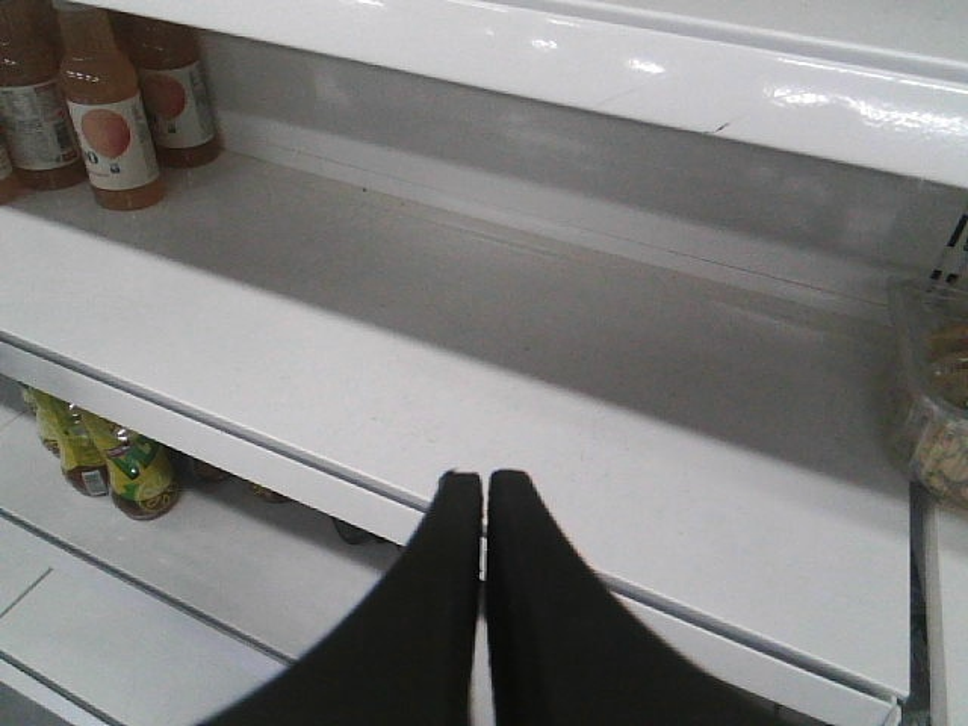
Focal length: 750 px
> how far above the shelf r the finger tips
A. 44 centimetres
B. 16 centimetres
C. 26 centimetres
C.
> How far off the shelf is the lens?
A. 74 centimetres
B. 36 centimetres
B.
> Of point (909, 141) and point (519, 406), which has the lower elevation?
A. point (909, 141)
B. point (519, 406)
B.
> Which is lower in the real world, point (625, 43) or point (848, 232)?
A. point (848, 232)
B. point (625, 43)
A.
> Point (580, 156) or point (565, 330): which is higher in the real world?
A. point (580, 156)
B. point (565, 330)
A.
